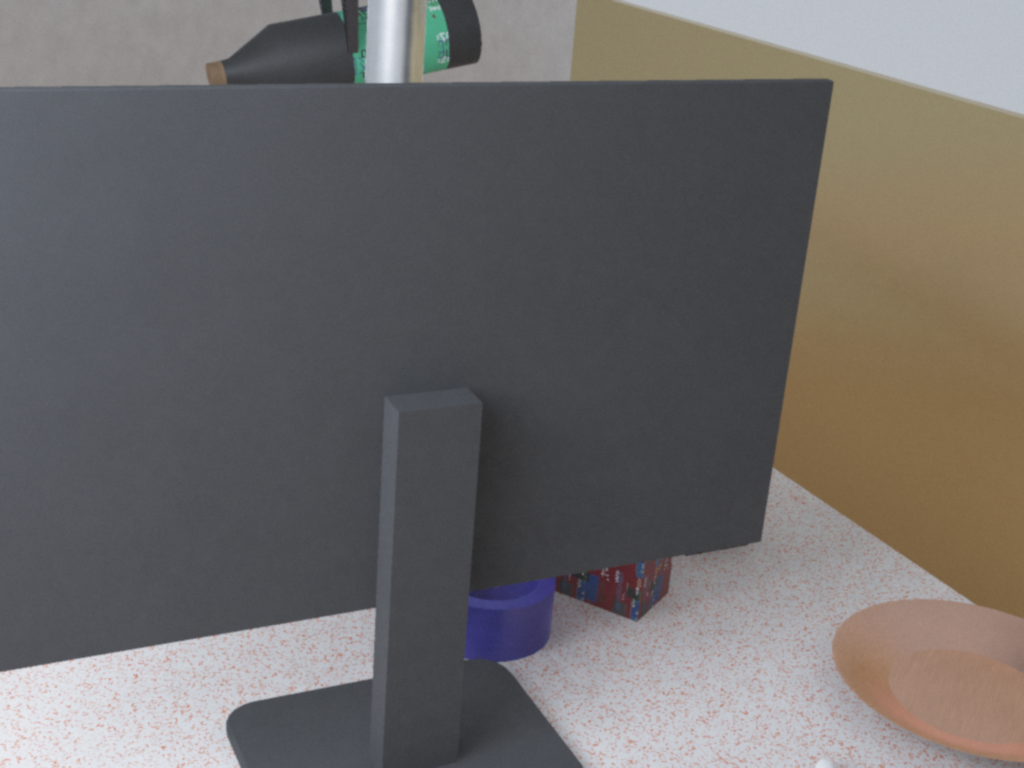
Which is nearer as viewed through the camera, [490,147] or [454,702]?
[490,147]

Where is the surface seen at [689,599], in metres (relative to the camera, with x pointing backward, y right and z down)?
(-1.222, 0.153, 0.186)

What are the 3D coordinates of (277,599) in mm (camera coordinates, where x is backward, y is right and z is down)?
(-897, -148, 136)

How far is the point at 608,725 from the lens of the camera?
3.430 ft

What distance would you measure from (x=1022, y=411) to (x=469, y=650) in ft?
2.65

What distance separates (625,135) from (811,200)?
15.7 centimetres

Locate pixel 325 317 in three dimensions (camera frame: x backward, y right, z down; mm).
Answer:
(-837, -110, -39)

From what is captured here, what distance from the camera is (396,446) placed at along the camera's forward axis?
0.86m

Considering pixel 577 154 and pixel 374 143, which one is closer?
pixel 374 143

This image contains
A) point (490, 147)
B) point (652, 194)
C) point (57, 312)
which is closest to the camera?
point (57, 312)

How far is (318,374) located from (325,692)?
302 millimetres

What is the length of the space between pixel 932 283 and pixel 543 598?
817mm

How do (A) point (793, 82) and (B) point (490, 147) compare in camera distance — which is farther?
(A) point (793, 82)

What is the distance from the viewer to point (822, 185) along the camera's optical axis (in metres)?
1.86

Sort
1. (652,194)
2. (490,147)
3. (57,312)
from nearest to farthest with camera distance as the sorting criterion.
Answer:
(57,312) < (490,147) < (652,194)

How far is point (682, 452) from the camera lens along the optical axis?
0.99 meters

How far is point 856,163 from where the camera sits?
1.80m

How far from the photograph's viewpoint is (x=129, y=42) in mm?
4229

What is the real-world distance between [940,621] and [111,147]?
2.598 feet

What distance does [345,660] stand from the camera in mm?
1098

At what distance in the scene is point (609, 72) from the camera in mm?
2284

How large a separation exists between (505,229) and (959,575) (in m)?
1.07

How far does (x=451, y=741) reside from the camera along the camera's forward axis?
3.173 ft
